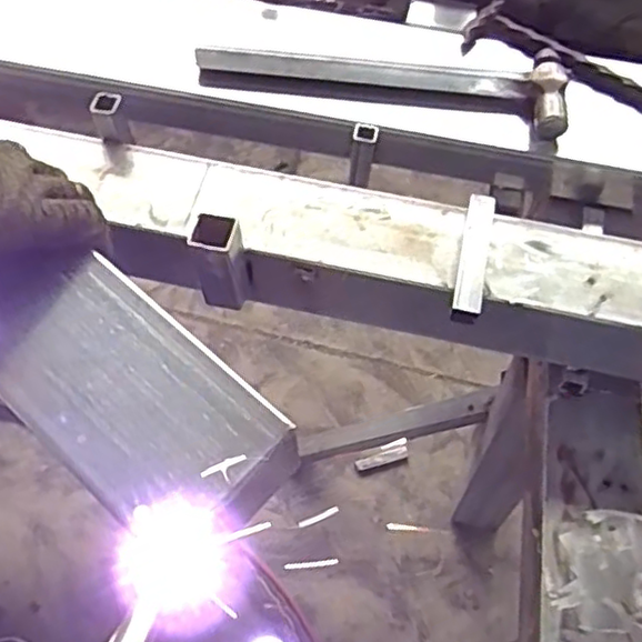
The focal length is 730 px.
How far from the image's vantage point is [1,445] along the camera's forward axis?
1233 millimetres

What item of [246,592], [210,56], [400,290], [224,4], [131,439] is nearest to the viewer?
[131,439]

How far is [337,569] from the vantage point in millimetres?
1161

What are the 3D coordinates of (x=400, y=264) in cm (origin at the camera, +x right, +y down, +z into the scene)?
(6.0, -4.2, 54.8)

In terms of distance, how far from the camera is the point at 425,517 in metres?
1.19

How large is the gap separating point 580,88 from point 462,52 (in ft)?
0.40

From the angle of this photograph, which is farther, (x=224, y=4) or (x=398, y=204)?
(x=224, y=4)

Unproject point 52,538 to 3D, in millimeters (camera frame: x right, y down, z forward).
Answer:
(-422, 342, 1147)

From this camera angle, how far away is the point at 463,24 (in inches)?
28.56

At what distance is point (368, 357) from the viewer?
51.90 inches

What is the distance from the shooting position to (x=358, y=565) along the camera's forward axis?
116.1 centimetres

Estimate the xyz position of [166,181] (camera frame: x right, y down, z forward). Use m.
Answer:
(-0.123, -0.111, 0.580)

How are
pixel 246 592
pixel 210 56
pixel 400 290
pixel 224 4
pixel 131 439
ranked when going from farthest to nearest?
pixel 246 592 > pixel 224 4 > pixel 210 56 > pixel 400 290 > pixel 131 439

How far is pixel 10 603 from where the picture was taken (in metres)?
1.10

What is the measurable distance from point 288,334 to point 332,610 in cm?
47.7

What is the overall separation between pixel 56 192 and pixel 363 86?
13.19 inches

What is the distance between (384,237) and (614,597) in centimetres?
31.5

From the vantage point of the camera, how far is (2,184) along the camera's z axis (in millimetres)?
420

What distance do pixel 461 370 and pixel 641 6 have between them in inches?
27.54

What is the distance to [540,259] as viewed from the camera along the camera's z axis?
0.54 meters

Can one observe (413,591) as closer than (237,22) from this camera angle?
No

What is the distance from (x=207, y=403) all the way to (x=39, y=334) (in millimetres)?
111

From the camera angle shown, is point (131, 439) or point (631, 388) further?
point (631, 388)
